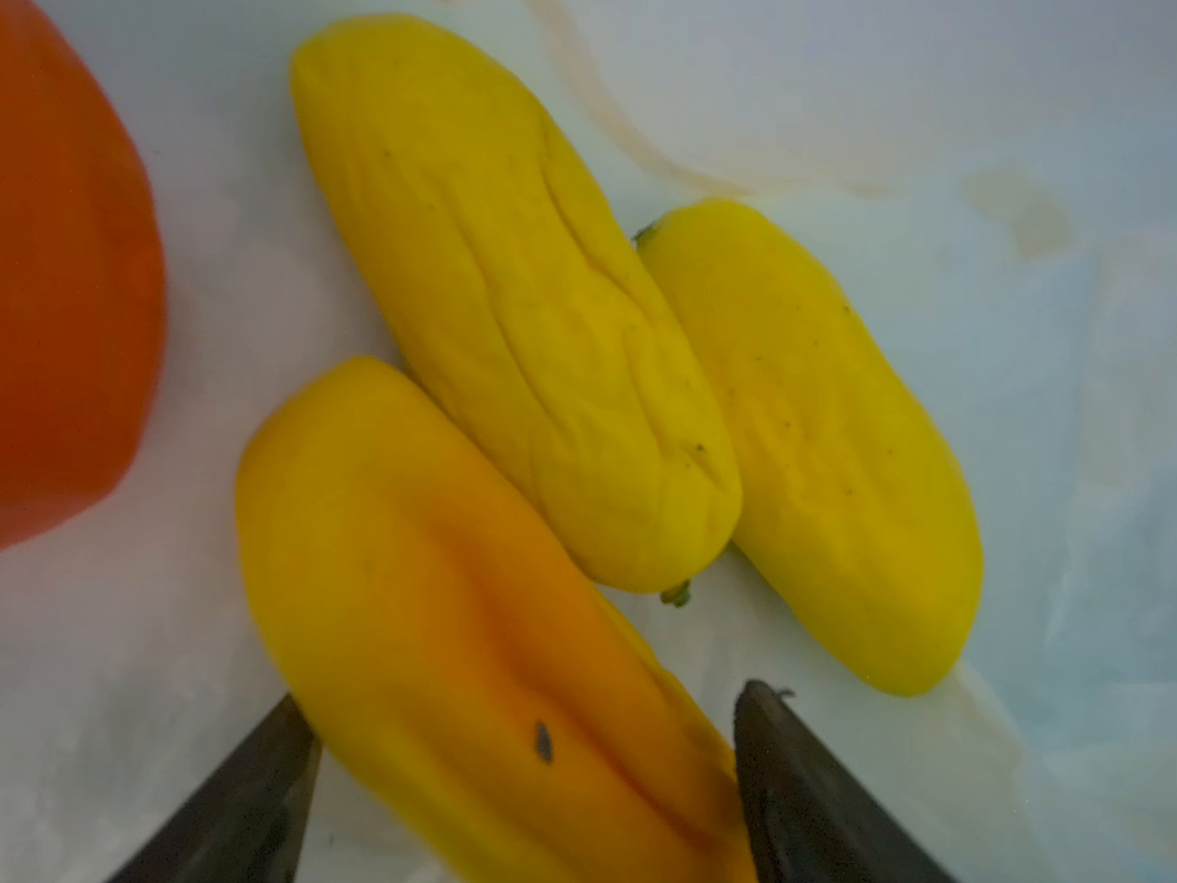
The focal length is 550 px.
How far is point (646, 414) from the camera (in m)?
0.099
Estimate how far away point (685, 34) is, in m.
0.179
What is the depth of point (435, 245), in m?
0.094
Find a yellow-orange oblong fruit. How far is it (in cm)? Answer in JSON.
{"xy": [485, 693], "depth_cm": 8.2}
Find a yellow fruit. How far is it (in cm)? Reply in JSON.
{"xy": [535, 329], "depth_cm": 9.4}
